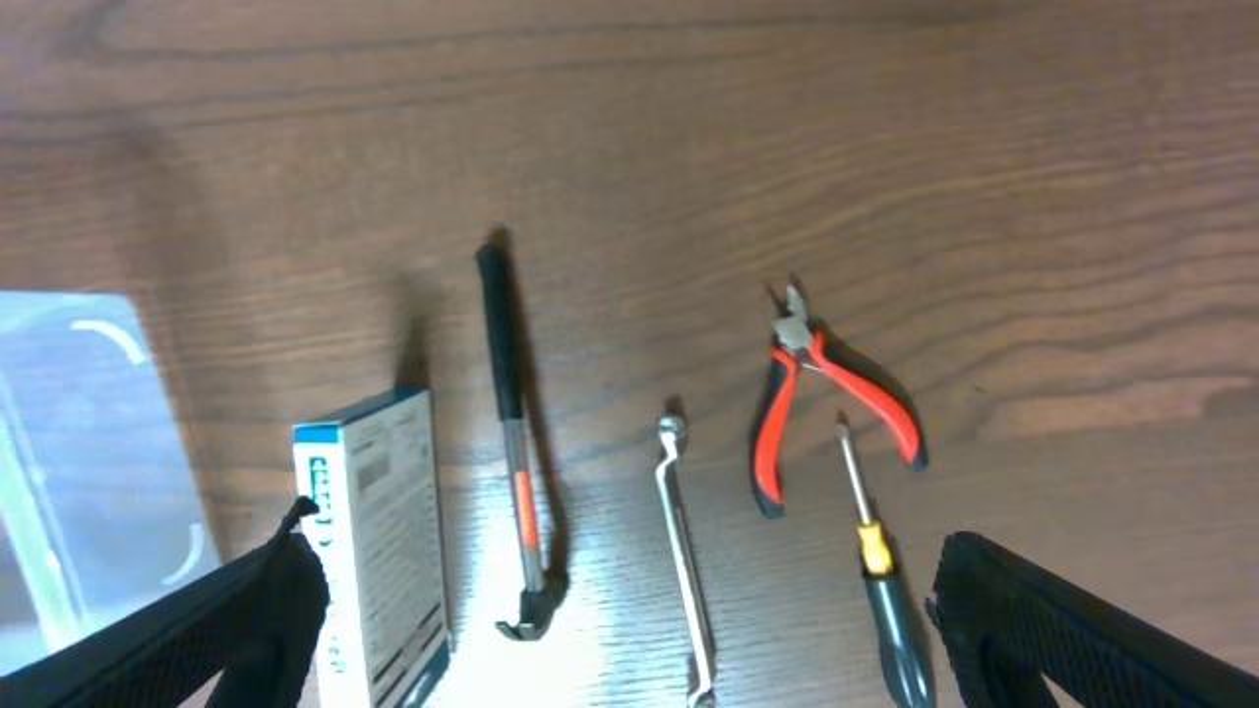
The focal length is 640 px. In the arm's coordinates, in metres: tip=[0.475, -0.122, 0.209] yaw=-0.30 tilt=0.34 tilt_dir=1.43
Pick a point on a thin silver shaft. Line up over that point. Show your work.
Thin silver shaft: at (846, 433)
Spot straight below the gripper: (650, 381)
Gap right in the picture ≈ 0.095 m
Gap up in the picture ≈ -0.023 m
Picture right, in the arm's axes = (cos(yaw), sin(yaw)) = (cos(-0.30), sin(-0.30)) = (0.955, -0.296)
Picture up, in the arm's axes = (-sin(yaw), cos(yaw)) = (0.296, 0.955)
Move = gap right × picture right + gap up × picture up = 0.095 × (0.955, -0.296) + (-0.023) × (0.296, 0.955) = (0.084, -0.050) m
Target = tip + move = (0.475, -0.122) + (0.084, -0.050) = (0.559, -0.172) m
Length of the move = √(0.084² + (-0.050)²) = 0.098 m
Lined up before moving (within 0.02 m)? 0.098 ≥ 0.02, so no
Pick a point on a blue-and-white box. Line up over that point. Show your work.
Blue-and-white box: at (364, 445)
Spot straight below the gripper: (650, 381)
Gap right in the picture ≈ -0.116 m
Gap up in the picture ≈ -0.019 m
Picture right, in the arm's axes = (cos(yaw), sin(yaw)) = (cos(-0.30), sin(-0.30)) = (0.955, -0.296)
Picture up, in the arm's axes = (-sin(yaw), cos(yaw)) = (0.296, 0.955)
Move = gap right × picture right + gap up × picture up = -0.116 × (0.955, -0.296) + (-0.019) × (0.296, 0.955) = (-0.116, 0.016) m
Target = tip + move = (0.475, -0.122) + (-0.116, 0.016) = (0.359, -0.106) m
Length of the move = √((-0.116)² + 0.016²) = 0.117 m
Lined up before moving (within 0.02 m)? 0.117 ≥ 0.02, so no
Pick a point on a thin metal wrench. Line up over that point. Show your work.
Thin metal wrench: at (671, 423)
Spot straight below the gripper: (650, 381)
Gap right in the picture ≈ 0.011 m
Gap up in the picture ≈ -0.020 m
Picture right, in the arm's axes = (cos(yaw), sin(yaw)) = (cos(-0.30), sin(-0.30)) = (0.955, -0.296)
Picture up, in the arm's axes = (-sin(yaw), cos(yaw)) = (0.296, 0.955)
Move = gap right × picture right + gap up × picture up = 0.011 × (0.955, -0.296) + (-0.020) × (0.296, 0.955) = (0.005, -0.022) m
Target = tip + move = (0.475, -0.122) + (0.005, -0.022) = (0.480, -0.144) m
Length of the move = √(0.005² + (-0.022)²) = 0.023 m
Lined up before moving (within 0.02 m)? 0.023 ≥ 0.02, so no
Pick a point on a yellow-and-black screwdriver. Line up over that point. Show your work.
Yellow-and-black screwdriver: at (901, 642)
Spot straight below the gripper: (650, 381)
Gap right in the picture ≈ 0.121 m
Gap up in the picture ≈ -0.120 m
Picture right, in the arm's axes = (cos(yaw), sin(yaw)) = (cos(-0.30), sin(-0.30)) = (0.955, -0.296)
Picture up, in the arm's axes = (-sin(yaw), cos(yaw)) = (0.296, 0.955)
Move = gap right × picture right + gap up × picture up = 0.121 × (0.955, -0.296) + (-0.120) × (0.296, 0.955) = (0.080, -0.150) m
Target = tip + move = (0.475, -0.122) + (0.080, -0.150) = (0.555, -0.272) m
Length of the move = √(0.080² + (-0.150)²) = 0.170 m
Lined up before moving (within 0.02 m)? 0.170 ≥ 0.02, so no
